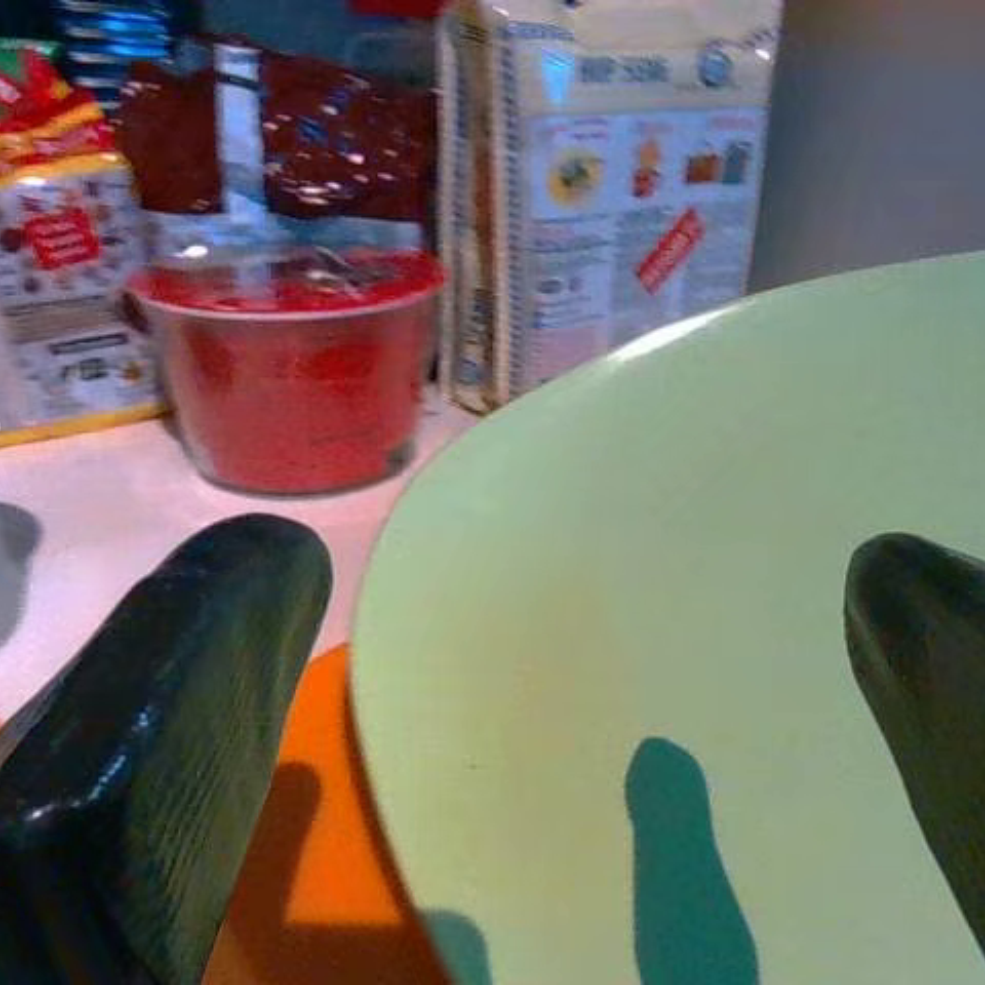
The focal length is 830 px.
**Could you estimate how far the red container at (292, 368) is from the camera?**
32.1 centimetres

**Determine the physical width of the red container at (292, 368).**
10.9 centimetres

